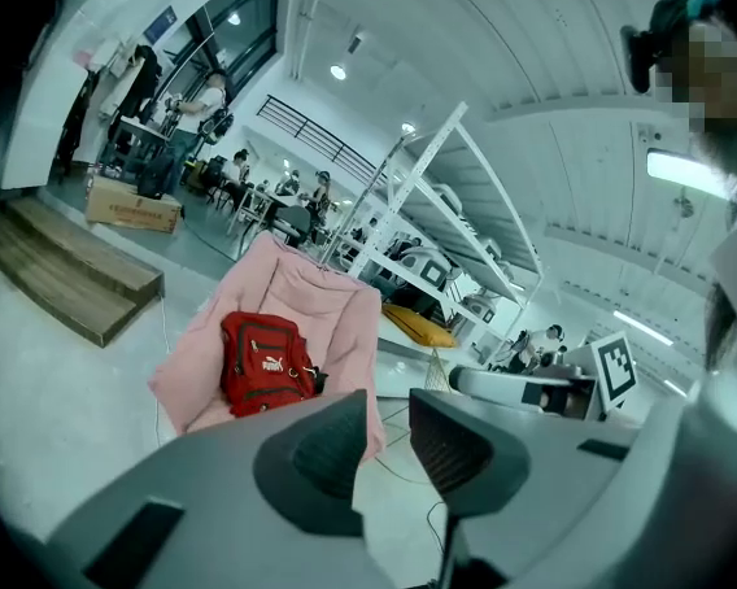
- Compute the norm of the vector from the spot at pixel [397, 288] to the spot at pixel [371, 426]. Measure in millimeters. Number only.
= 1637
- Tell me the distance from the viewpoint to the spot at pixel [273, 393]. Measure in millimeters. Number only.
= 496
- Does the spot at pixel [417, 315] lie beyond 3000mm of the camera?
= no
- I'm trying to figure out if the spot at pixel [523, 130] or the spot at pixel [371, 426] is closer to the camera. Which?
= spot at pixel [371, 426]
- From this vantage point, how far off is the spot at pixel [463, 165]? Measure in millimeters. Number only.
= 1043
